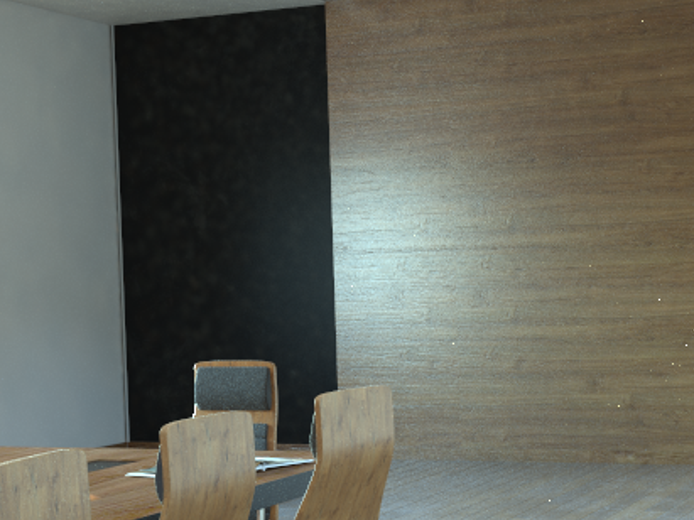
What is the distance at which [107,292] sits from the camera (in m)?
13.1

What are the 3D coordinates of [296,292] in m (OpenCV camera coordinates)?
(-0.41, 0.28, 12.55)

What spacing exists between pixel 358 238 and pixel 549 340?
71.4 inches

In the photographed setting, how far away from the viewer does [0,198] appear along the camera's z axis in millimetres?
11958

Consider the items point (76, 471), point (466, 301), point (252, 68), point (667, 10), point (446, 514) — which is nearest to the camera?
point (76, 471)

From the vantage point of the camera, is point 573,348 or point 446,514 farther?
point 573,348

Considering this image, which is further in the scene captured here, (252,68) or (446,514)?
(252,68)

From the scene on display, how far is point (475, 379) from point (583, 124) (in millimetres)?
2163

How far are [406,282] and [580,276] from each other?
4.78ft

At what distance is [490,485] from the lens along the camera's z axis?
10.3 meters

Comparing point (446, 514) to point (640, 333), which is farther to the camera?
point (640, 333)

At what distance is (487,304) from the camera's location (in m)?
11.7

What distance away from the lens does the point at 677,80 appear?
11.0 meters

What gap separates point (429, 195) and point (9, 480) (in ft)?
30.1

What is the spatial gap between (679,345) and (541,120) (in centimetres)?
203

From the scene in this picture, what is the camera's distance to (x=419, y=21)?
1195 centimetres

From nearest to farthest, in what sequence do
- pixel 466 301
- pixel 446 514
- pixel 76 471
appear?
pixel 76 471 < pixel 446 514 < pixel 466 301

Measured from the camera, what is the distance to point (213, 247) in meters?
12.9

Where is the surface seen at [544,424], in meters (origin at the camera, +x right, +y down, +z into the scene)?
(1.53, 1.28, 11.48)

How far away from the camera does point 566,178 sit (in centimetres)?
1140

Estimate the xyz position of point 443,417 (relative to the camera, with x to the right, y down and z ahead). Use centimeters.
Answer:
(77, 126, 1185)

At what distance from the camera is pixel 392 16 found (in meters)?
12.1

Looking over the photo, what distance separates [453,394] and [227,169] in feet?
9.13
